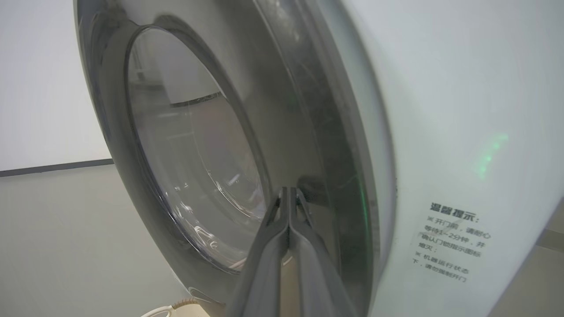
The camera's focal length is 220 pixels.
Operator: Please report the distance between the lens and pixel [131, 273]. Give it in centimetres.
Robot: 65.1 cm
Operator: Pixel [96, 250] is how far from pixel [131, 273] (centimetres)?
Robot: 21.8 cm
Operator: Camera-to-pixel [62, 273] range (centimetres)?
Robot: 64.9 cm
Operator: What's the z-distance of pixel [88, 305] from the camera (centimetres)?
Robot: 55.0 cm
